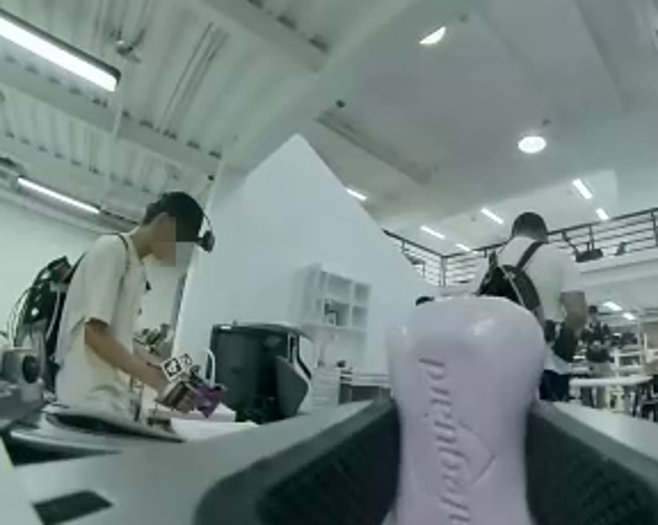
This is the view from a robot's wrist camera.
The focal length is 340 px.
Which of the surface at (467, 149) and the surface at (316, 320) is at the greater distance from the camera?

the surface at (467, 149)

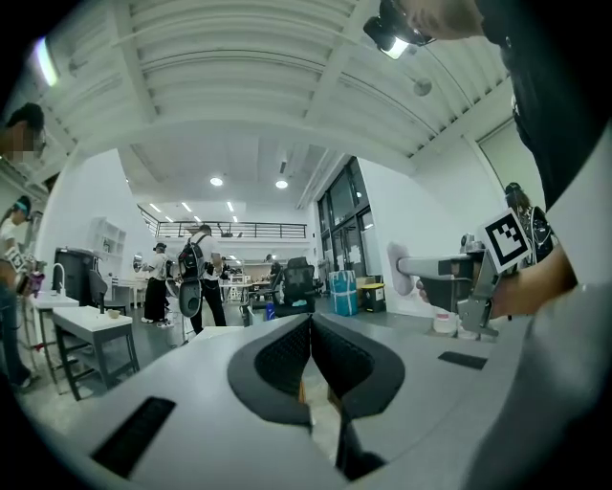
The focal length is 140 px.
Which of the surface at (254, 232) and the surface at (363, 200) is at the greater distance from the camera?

the surface at (254, 232)

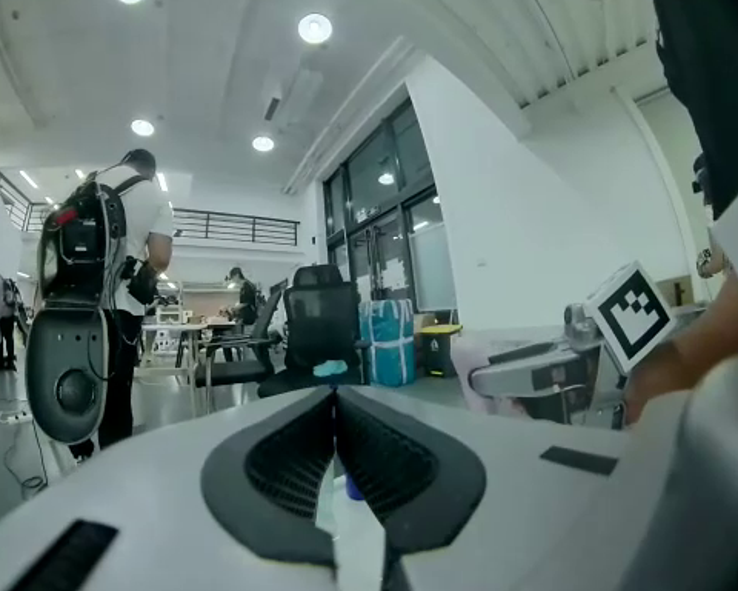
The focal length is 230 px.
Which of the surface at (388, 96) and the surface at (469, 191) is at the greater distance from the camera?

the surface at (388, 96)

